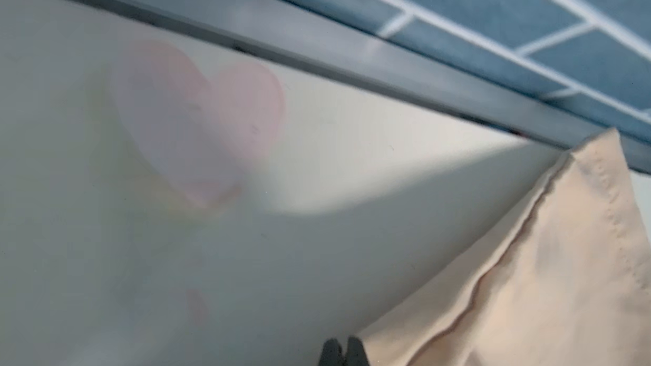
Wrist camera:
**Question:** What is the current distance between the fingertips and the back wall rail seen at (341,50)?
[a] 2.0 inches
[b] 4.1 inches
[c] 2.8 inches
**Answer:** [b] 4.1 inches

